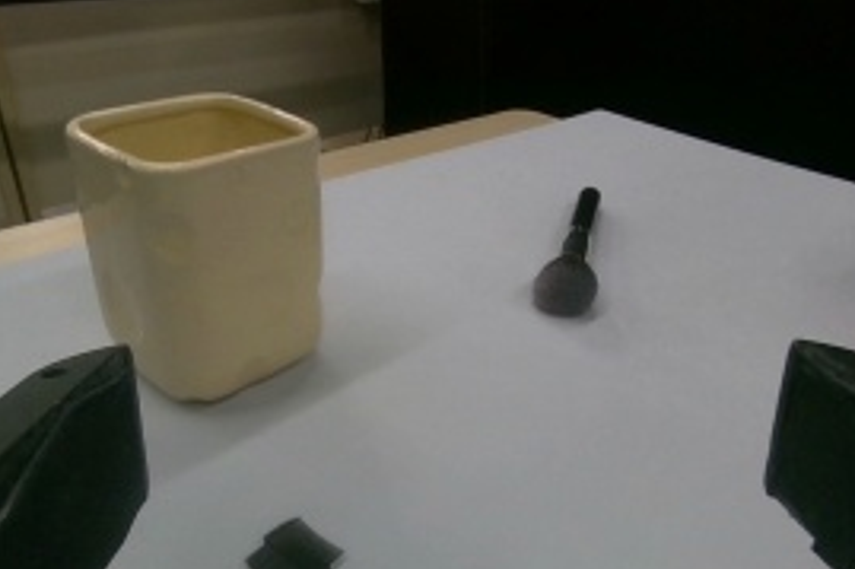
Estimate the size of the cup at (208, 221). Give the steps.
Physical size ≈ 13.2 cm
Opposite edges: (185, 98), (239, 388)
Size in the image = √((239 − 185)² + (388 − 98)²) = 295 px
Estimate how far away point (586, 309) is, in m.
0.375
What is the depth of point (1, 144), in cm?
134.9
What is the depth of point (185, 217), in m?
0.244
